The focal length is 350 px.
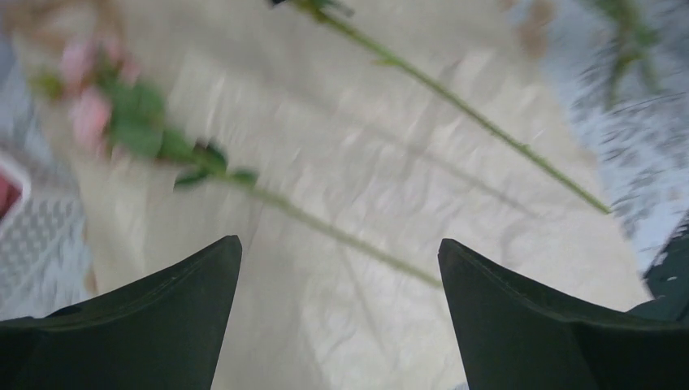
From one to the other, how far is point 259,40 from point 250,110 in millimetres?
81

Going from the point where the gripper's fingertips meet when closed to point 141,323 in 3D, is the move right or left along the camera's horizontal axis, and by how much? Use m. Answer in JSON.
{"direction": "left", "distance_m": 0.043}

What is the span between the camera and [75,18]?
0.401 m

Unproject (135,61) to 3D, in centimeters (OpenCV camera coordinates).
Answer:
(-24.2, -15.8, 39.7)

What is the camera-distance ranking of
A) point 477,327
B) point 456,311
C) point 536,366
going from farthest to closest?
point 456,311 → point 477,327 → point 536,366

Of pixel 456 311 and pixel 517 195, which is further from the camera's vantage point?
pixel 517 195

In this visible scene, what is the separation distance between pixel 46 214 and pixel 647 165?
62.1cm

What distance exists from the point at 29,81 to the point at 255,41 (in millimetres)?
268

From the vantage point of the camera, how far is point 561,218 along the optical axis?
361 mm

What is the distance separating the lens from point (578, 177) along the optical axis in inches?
14.30

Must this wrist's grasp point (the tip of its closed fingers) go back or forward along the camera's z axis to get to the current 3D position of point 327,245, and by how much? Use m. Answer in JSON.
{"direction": "forward", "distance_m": 0.222}

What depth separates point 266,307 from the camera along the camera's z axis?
37.0cm

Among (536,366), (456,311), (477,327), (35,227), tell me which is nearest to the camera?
(536,366)

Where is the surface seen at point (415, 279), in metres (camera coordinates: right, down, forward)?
(0.072, 0.085, 0.364)

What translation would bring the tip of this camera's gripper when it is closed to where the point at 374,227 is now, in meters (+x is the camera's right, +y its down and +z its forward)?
(0.032, 0.012, 0.221)

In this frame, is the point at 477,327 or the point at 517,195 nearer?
the point at 477,327

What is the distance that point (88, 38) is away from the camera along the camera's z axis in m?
0.401

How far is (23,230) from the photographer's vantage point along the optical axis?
334mm

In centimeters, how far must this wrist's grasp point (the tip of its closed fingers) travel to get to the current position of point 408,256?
23.1

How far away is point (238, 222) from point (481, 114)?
0.286m

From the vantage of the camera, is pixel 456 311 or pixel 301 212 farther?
pixel 301 212

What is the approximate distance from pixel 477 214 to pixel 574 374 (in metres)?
0.318

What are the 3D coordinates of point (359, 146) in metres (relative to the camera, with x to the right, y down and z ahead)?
(0.014, -0.056, 0.376)

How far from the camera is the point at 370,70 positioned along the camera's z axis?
0.383m

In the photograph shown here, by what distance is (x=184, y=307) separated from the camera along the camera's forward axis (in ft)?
0.316

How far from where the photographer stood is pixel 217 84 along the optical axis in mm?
389
